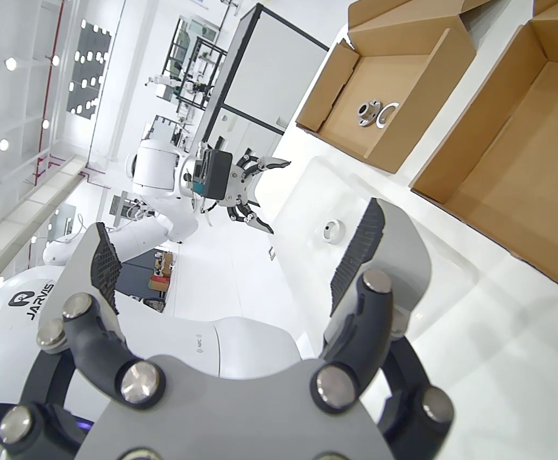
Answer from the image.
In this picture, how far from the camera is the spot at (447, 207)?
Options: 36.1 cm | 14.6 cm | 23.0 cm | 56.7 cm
36.1 cm
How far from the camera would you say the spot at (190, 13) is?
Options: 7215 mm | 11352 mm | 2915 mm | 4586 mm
4586 mm
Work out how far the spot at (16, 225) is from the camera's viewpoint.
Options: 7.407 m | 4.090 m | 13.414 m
4.090 m
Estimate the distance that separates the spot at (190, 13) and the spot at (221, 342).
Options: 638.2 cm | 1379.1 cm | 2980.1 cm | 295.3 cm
638.2 cm
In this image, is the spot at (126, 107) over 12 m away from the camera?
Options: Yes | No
No
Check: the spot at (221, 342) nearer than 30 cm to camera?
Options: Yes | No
No
